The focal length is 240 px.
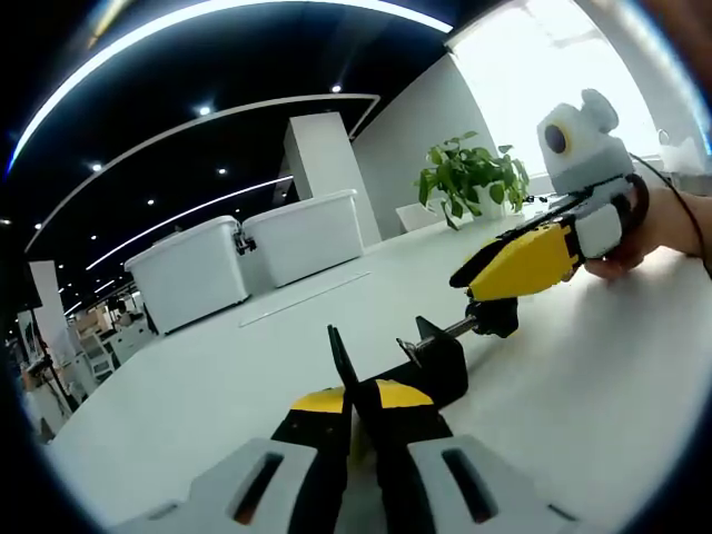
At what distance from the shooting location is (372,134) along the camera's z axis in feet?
12.20

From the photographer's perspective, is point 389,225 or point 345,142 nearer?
point 345,142

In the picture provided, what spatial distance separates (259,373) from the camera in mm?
201

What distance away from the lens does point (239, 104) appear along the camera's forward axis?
2.10 metres

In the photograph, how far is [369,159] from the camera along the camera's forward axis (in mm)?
4054

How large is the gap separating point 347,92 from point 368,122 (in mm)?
1018

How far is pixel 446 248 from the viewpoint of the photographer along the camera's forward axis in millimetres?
505

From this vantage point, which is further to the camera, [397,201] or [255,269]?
[397,201]

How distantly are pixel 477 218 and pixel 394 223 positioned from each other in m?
3.40

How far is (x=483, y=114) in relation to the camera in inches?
72.77

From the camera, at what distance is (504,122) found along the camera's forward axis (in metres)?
1.69

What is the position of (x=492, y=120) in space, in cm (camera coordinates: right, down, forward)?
(134.7, -157.7, 179.6)

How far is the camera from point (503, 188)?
0.60 meters

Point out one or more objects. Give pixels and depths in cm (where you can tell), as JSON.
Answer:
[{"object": "potted plant", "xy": [473, 178], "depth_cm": 65.6}, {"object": "white bench", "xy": [623, 411]}, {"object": "fixture", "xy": [439, 356], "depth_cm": 10.3}]

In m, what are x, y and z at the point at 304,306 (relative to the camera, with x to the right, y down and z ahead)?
(-0.104, 0.061, 0.403)

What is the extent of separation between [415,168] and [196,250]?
10.564 ft

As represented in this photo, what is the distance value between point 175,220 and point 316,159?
3.71 m

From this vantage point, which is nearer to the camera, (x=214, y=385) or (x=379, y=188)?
(x=214, y=385)
